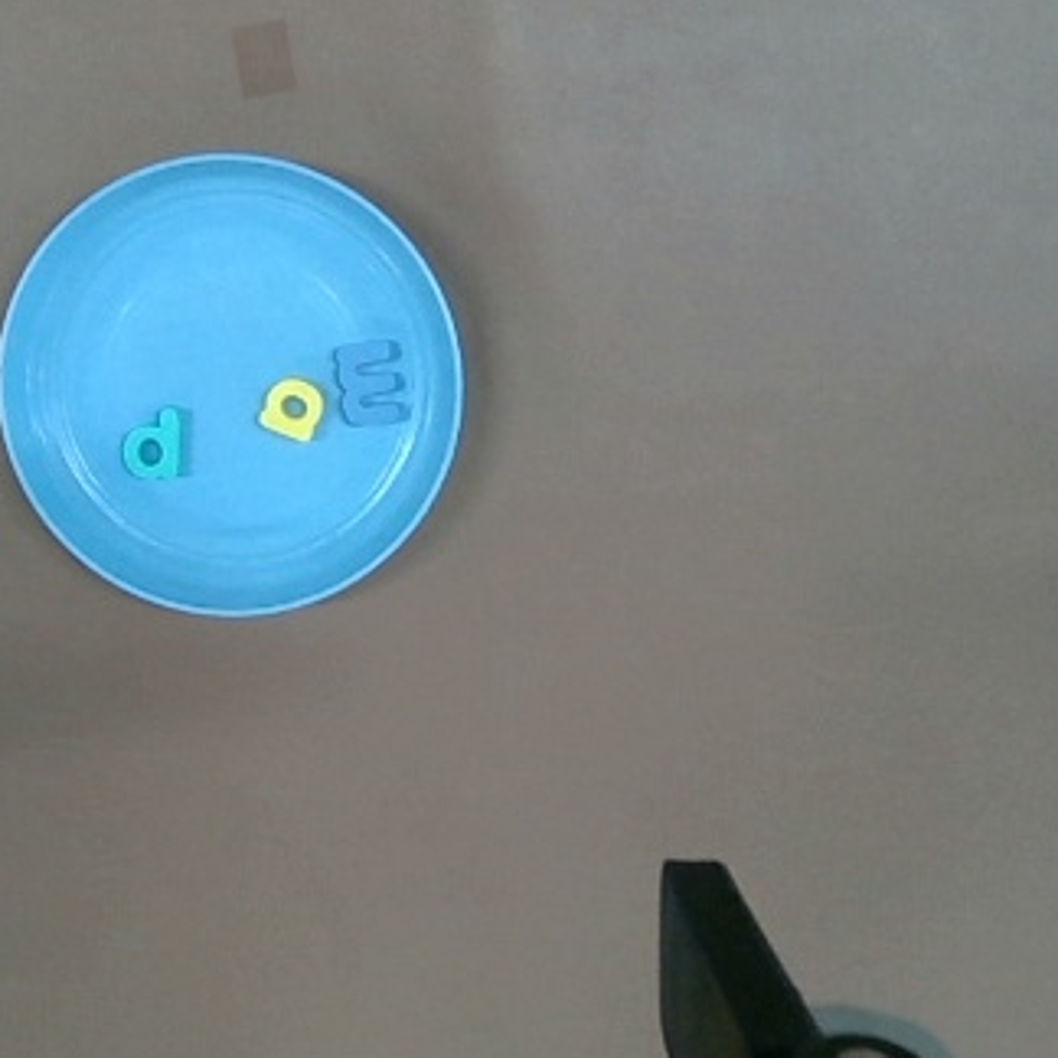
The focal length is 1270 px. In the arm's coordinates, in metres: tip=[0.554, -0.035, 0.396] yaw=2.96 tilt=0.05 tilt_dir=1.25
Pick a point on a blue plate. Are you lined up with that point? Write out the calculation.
Blue plate: at (226, 341)
Spot straight below the gripper: (356, 426)
Offset right in the image ≈ -0.056 m
Offset up in the image ≈ 0.039 m
Image right, in the arm's axes = (cos(yaw), sin(yaw)) = (cos(2.96), sin(2.96)) = (-0.984, 0.181)
Image up, in the arm's axes = (-sin(yaw), cos(yaw)) = (-0.181, -0.984)
Move = offset right · image right + offset up · image up = -0.056 · (-0.984, 0.181) + 0.039 · (-0.181, -0.984) = (0.048, -0.049) m
Goal = tip + move = (0.554, -0.035) + (0.048, -0.049) = (0.602, -0.084) m
Length of the move = √(0.048² + (-0.049)²) = 0.069 m
Lined up (within 0.02 m)? 0.069 ≥ 0.02, so no
